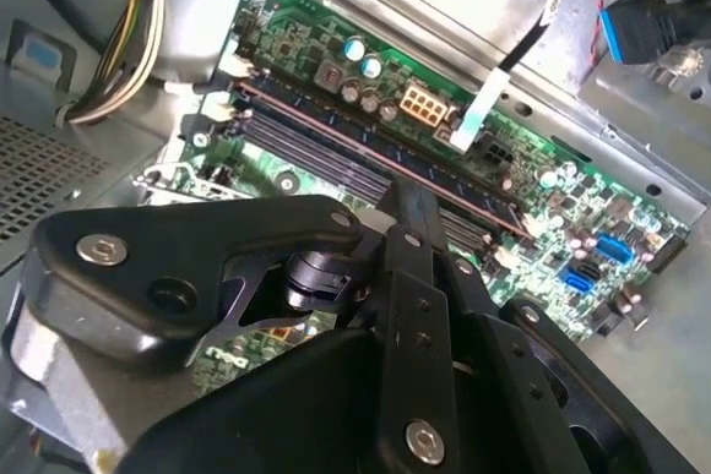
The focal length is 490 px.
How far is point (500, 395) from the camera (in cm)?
7.9
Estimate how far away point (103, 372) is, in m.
0.064
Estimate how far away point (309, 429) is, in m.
0.066
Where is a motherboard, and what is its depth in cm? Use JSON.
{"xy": [336, 112], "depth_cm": 20.3}
